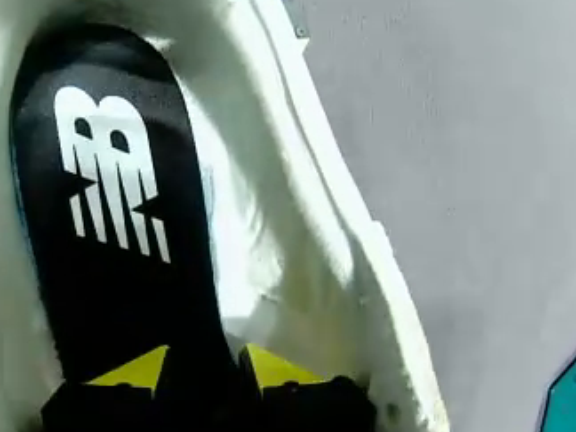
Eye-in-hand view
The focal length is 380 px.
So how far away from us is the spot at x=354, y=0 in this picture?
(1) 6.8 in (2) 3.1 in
1

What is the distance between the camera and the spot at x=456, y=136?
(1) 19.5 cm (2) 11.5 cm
1

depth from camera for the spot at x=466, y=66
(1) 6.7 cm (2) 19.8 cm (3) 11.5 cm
2

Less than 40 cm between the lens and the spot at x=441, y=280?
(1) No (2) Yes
2

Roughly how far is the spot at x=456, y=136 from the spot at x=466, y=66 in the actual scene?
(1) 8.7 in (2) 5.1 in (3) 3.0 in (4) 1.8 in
4

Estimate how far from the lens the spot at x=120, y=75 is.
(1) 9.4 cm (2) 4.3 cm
1

